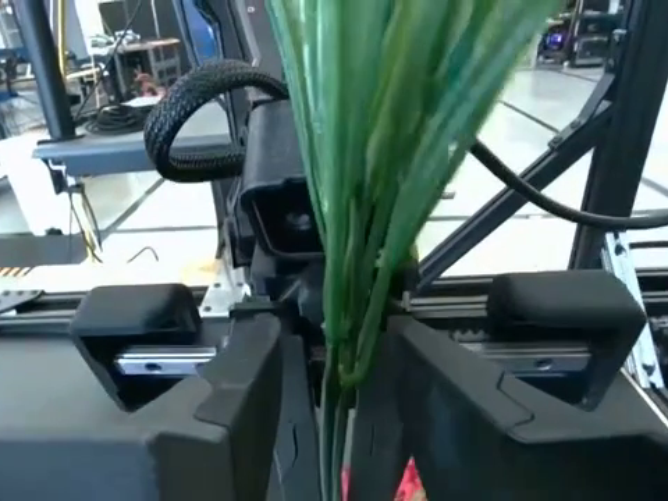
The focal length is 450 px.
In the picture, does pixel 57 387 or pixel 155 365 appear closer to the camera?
pixel 155 365

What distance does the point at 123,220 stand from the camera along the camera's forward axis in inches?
113.21

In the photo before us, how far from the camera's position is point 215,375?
0.071 metres

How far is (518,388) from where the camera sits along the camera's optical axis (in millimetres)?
71

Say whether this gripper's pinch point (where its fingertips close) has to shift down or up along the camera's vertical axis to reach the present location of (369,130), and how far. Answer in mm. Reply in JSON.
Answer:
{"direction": "up", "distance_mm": 43}

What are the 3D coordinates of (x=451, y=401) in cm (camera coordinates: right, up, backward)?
(1.9, -2.4, -7.4)

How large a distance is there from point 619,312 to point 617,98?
1.243 feet

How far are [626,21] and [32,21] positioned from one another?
2.912 feet

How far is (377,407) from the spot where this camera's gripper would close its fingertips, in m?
0.030

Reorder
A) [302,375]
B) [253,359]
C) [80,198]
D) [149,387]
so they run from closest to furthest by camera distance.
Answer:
[253,359]
[302,375]
[149,387]
[80,198]

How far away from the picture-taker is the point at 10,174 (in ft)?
8.497

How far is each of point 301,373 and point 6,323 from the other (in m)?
0.560

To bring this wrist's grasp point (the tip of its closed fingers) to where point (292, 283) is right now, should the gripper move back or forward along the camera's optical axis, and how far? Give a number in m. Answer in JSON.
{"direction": "forward", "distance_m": 0.048}

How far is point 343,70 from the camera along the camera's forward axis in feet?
0.270

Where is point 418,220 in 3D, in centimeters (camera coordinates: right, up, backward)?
(1.8, 0.6, -9.8)

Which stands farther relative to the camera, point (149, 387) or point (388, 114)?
point (149, 387)

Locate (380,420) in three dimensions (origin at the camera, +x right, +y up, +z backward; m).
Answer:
(0.013, -0.048, -0.129)

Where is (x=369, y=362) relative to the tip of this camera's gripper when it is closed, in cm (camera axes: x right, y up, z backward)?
(0.8, -0.9, -0.7)

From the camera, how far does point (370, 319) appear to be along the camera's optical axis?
0.357ft

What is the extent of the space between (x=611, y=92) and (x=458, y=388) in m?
0.462

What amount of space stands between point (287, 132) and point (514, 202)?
15.23 inches

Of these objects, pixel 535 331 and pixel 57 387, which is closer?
pixel 535 331

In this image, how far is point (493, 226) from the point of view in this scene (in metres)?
0.478

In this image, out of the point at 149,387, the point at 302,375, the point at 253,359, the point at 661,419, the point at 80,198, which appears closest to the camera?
the point at 253,359

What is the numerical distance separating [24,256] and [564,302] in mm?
3061

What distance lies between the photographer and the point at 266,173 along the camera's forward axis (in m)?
0.124

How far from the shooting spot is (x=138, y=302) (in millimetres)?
147
